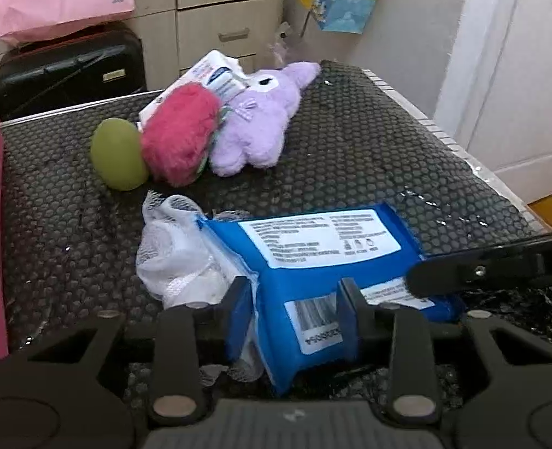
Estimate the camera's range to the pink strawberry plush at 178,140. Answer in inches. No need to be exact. 9 inches.
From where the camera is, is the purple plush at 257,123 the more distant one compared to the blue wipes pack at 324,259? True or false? True.
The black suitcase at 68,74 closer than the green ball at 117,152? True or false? False.
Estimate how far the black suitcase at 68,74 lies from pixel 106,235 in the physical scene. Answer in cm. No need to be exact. 68 centimeters.
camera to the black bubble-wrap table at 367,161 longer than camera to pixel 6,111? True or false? False.
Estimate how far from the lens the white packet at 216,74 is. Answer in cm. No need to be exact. 27 centimeters.
